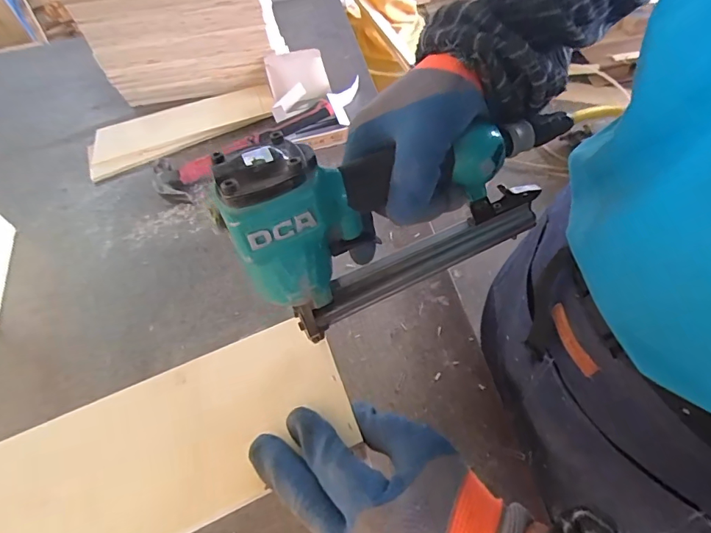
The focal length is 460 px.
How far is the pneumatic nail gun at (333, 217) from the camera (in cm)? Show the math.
Opposite edges: (212, 158), (565, 132)
Actual span ≈ 25.9 cm
Span in pixels = sqrt((565 - 212)^2 + (158 - 132)^2) = 354 px
Depth = focal length * actual span / span in pixels = 460 * 25.9 / 354 = 33.7 cm
